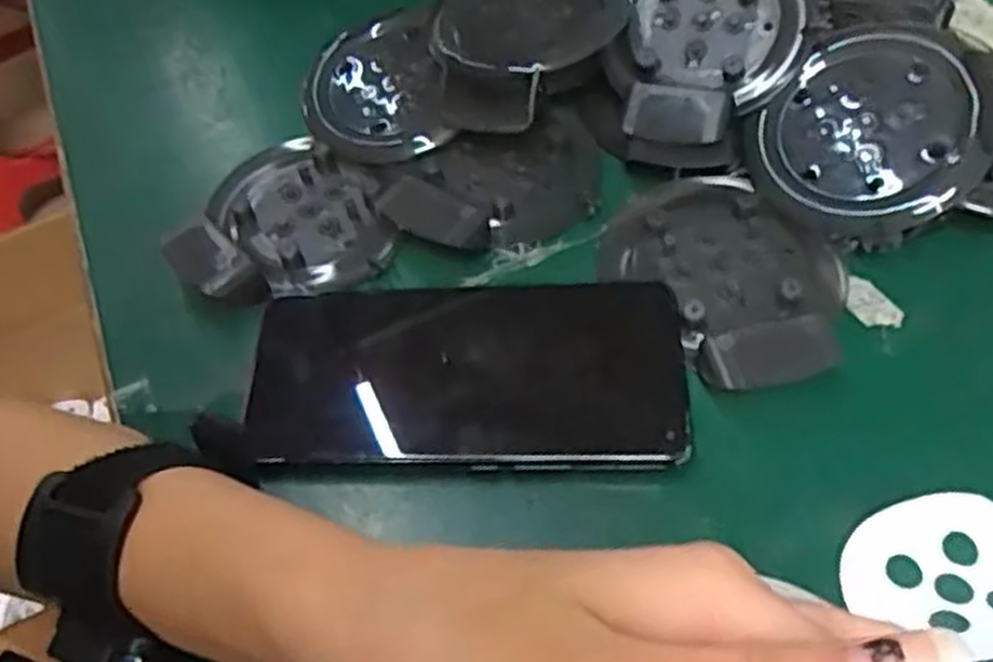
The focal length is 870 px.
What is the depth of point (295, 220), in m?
0.355
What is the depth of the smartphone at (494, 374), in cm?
30.9
